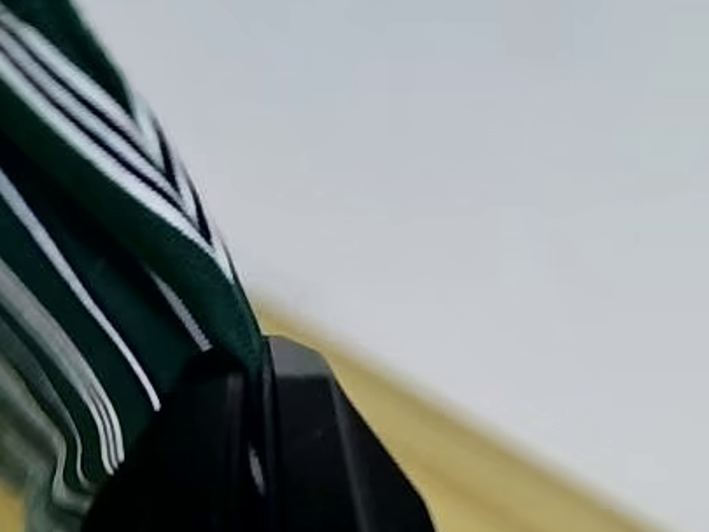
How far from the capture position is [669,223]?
0.45 metres

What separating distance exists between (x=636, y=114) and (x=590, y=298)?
0.15m

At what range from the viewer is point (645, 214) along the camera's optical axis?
45.5cm

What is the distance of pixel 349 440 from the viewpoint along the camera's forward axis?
70 mm

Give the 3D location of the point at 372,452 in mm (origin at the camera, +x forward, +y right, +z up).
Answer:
(70, 2, -24)

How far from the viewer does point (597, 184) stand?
45.3 centimetres

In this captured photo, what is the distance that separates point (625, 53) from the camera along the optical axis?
0.41 meters

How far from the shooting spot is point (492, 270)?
19.81 inches

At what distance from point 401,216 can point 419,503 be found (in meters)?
0.44

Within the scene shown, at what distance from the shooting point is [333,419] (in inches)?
2.85

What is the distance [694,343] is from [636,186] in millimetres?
152

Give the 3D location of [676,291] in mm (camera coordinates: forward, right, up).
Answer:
(476, 258, -22)

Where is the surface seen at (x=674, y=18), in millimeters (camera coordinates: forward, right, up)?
(395, 209, 164)

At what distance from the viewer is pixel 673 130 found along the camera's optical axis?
1.392ft

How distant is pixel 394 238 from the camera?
0.50 metres
